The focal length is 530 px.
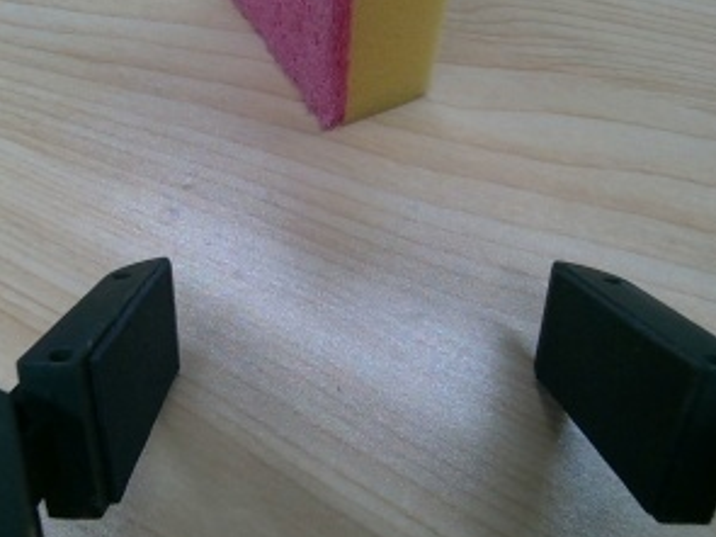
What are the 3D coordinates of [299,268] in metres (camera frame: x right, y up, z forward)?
(-0.013, 0.000, 0.115)

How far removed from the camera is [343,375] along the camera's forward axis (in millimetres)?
104

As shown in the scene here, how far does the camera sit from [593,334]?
0.080 metres

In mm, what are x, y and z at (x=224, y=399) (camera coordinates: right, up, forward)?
(-26, -25, 100)

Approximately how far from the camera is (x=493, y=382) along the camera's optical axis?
0.106 meters

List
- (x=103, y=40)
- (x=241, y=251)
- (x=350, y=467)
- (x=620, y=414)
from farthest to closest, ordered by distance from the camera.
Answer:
(x=103, y=40) → (x=241, y=251) → (x=350, y=467) → (x=620, y=414)

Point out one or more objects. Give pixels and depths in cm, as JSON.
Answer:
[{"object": "sponge", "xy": [350, 44], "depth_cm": 11.6}]

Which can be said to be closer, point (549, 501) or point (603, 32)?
point (549, 501)

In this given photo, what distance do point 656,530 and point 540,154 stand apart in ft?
0.278

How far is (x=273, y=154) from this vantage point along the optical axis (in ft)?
0.425

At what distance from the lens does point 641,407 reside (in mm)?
71

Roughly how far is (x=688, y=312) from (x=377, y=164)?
0.247 feet

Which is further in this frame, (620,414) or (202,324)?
(202,324)

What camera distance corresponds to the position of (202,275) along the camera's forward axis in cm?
11.2

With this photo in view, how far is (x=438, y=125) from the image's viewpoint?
0.138 m

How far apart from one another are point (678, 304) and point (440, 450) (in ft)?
0.204

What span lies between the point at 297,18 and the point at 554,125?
0.071m

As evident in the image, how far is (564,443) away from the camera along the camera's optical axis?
101mm
